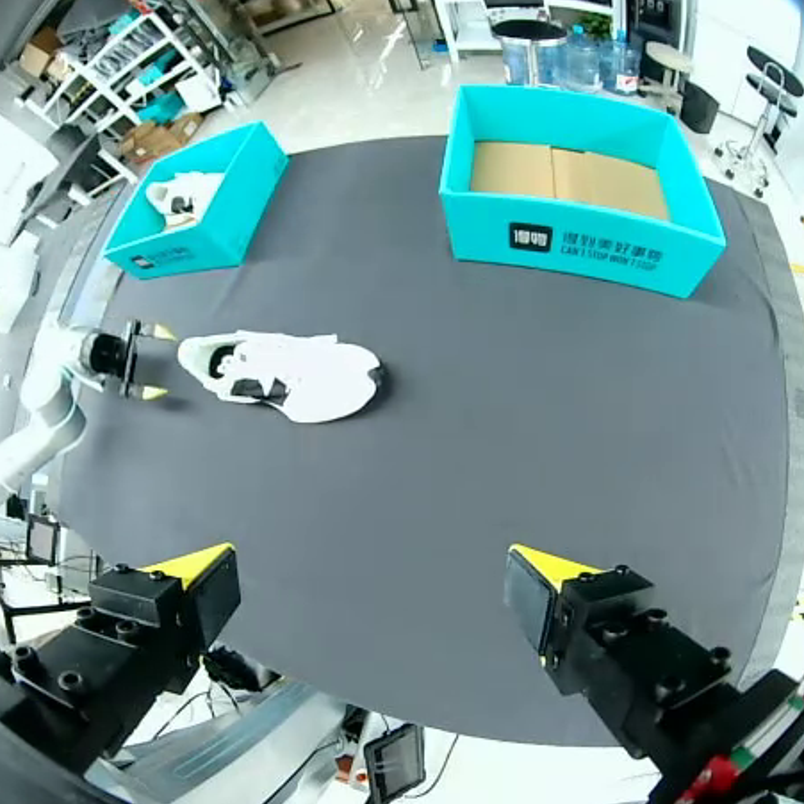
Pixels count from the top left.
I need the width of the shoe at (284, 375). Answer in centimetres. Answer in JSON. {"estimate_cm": 10.1}
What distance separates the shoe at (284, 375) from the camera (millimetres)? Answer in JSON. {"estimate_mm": 475}
